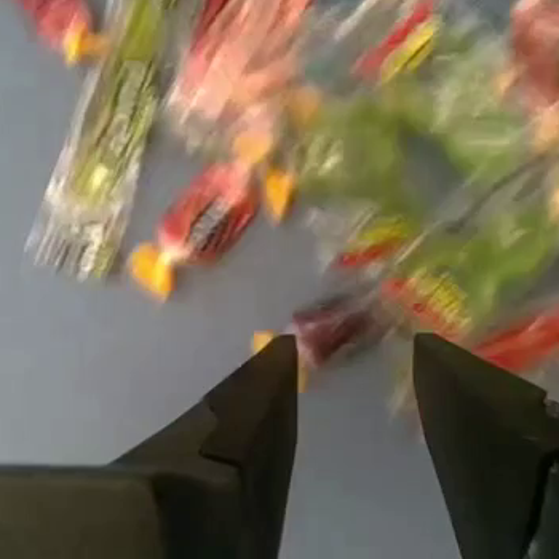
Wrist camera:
Operator: Euclidean distance, fingertips → the small dark red sweet at x=329, y=329 (mm)?
Robot: ~39 mm
